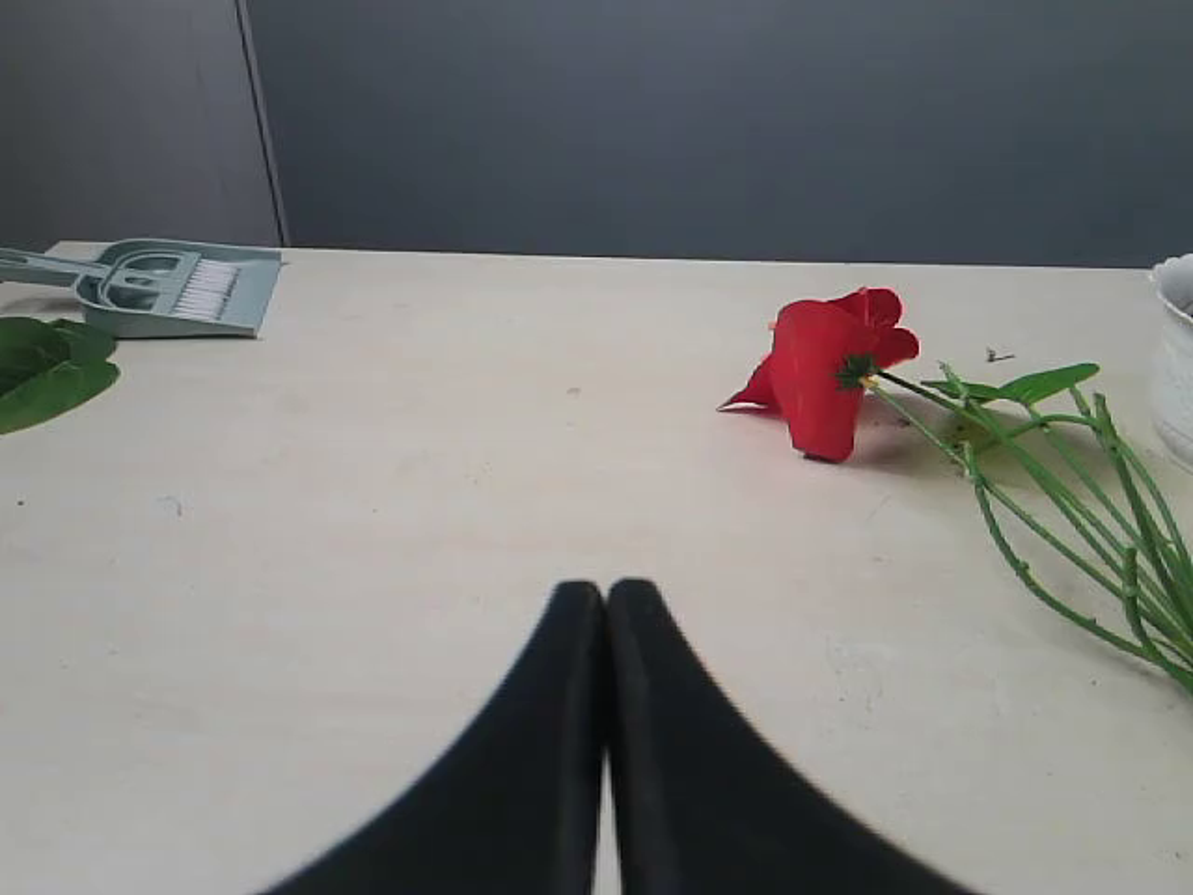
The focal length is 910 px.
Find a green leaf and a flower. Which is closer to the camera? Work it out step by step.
Green leaf: pixel (47, 366), depth ≈ 50.8 cm
Flower: pixel (830, 366), depth ≈ 43.3 cm
Depths: 43.3 < 50.8
Closer to the camera: flower
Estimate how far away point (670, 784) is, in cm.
7.2
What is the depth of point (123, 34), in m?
0.84
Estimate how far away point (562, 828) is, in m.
0.07
